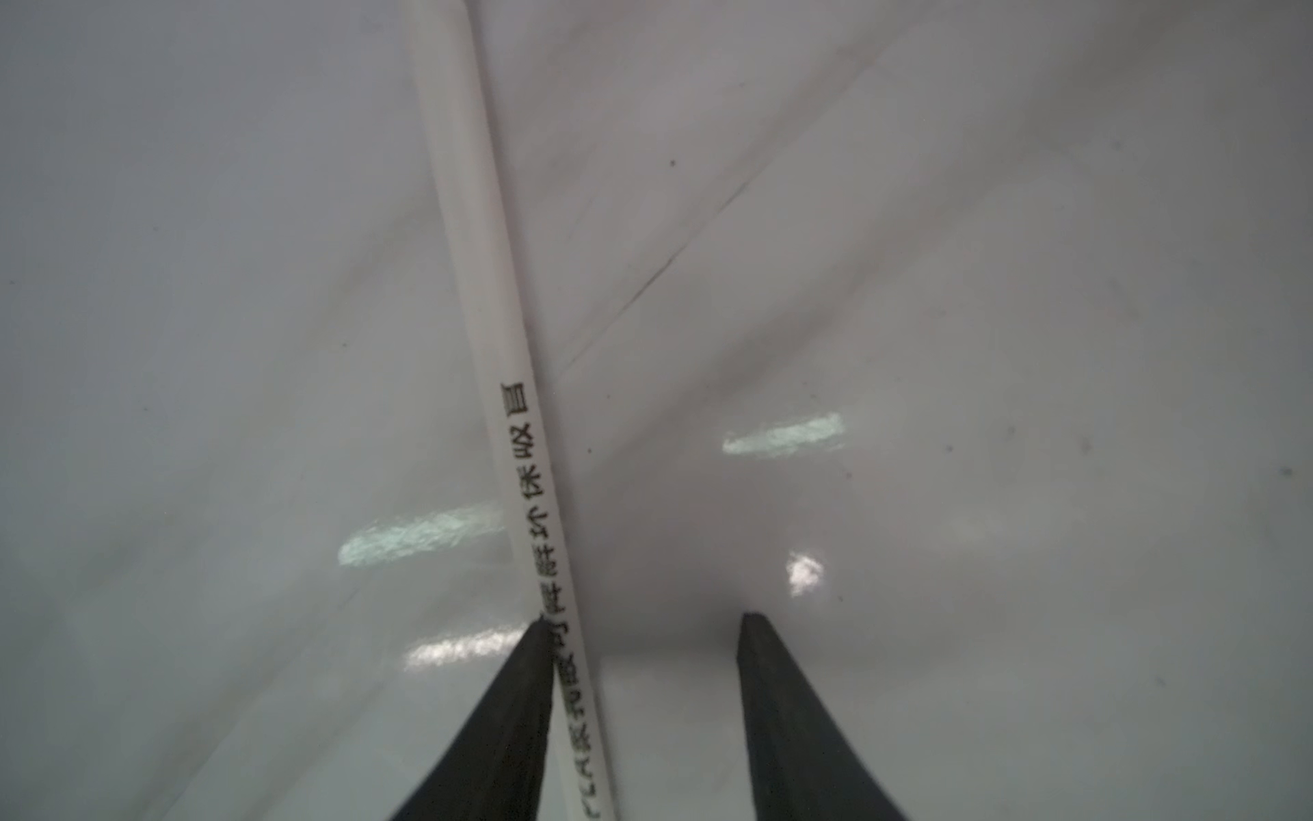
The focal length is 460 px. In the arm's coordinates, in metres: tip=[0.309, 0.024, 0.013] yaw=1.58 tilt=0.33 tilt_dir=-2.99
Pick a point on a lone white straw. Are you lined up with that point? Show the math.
Lone white straw: pixel (483, 284)
Spot straight below the gripper: (646, 657)
Error right in the image ≈ -0.031 m
Error up in the image ≈ 0.071 m
Image right, in the arm's axes = (cos(yaw), sin(yaw)) = (cos(1.58), sin(1.58)) = (-0.009, 1.000)
Image up, in the arm's axes = (-sin(yaw), cos(yaw)) = (-1.000, -0.009)
Move = error right * image right + error up * image up = -0.031 * (-0.009, 1.000) + 0.071 * (-1.000, -0.009) = (-0.071, -0.032) m
Goal = tip + move = (0.309, 0.024) + (-0.071, -0.032) = (0.238, -0.008) m
Length of the move = sqrt((-0.071)^2 + (-0.032)^2) = 0.078 m
Lined up (within 0.02 m)? 0.078 >= 0.02, so no
